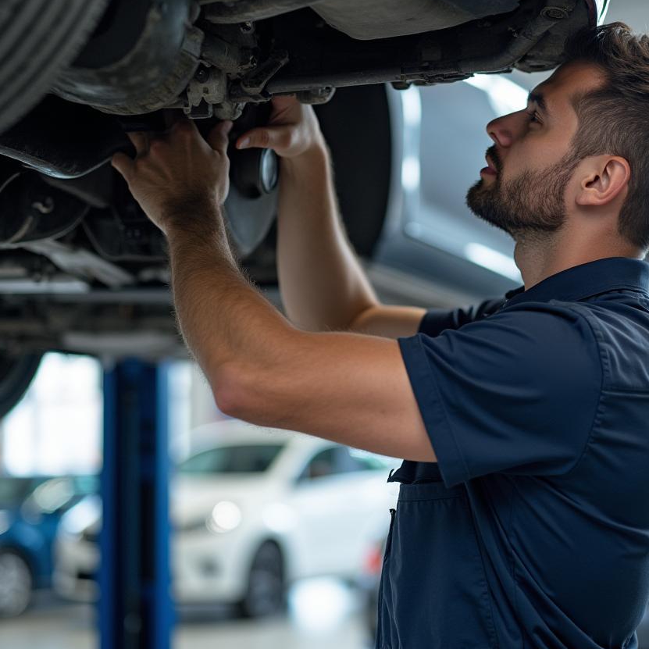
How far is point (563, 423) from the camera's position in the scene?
1193 millimetres

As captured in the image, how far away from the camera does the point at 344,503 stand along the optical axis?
6985mm

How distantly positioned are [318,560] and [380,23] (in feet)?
19.3

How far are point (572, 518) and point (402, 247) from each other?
1.12 meters

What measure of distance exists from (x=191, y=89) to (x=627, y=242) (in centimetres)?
60

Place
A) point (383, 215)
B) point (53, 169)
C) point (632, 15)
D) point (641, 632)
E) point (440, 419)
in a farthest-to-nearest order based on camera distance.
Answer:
point (632, 15) > point (641, 632) > point (383, 215) > point (53, 169) > point (440, 419)

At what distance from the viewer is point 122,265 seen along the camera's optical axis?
207cm

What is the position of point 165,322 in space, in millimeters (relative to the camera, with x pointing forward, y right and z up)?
(2859, -422, 6)

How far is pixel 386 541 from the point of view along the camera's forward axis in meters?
1.42

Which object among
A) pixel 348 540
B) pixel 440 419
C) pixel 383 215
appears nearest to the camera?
pixel 440 419

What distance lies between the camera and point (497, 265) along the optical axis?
2.74 metres

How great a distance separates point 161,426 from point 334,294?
213 cm

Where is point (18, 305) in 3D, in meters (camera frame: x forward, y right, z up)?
(2.68, -0.76, 0.05)

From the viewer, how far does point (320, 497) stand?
6.87 m

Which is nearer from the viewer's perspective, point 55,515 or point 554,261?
point 554,261

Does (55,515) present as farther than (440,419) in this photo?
Yes

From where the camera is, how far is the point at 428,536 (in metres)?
1.33

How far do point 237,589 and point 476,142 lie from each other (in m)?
4.35

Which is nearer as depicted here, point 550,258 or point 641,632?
point 550,258

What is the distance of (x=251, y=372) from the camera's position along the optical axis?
46.7 inches

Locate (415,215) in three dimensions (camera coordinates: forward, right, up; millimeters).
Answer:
(2289, 194, 232)

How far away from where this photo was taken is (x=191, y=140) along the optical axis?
4.74 feet

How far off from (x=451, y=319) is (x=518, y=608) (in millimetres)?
644
